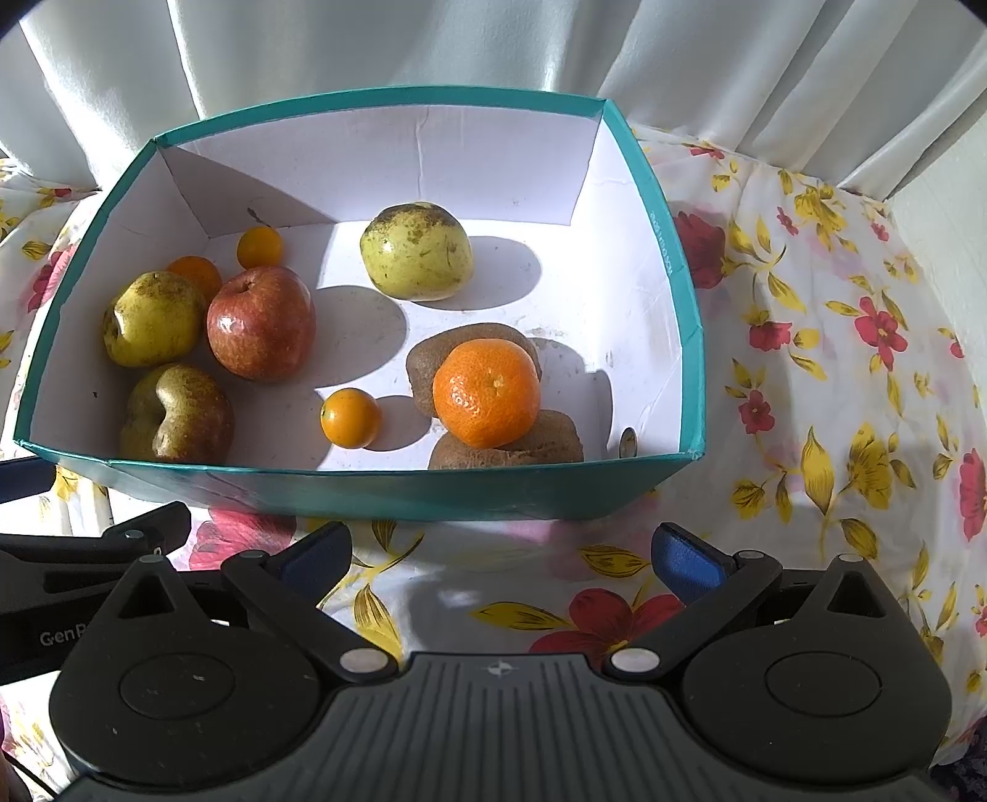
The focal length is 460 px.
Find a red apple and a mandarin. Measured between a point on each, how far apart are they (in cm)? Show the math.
Red apple: at (262, 316), depth ≈ 19.8 cm
Mandarin: at (485, 388), depth ≈ 17.9 cm
Offset in the image plane ≈ 11.5 cm
Depth offset = 19.8 - 17.9 = 1.9 cm
Distance = √(offset in the image plane² + depth offset²) = √(11.5² + 1.9²) = 11.7 cm
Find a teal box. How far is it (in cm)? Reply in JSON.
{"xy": [553, 190], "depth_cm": 26.9}
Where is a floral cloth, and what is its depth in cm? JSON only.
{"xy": [848, 432], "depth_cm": 26.0}
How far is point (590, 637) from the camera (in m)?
0.208
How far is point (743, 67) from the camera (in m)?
0.257
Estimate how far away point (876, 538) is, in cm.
23.5
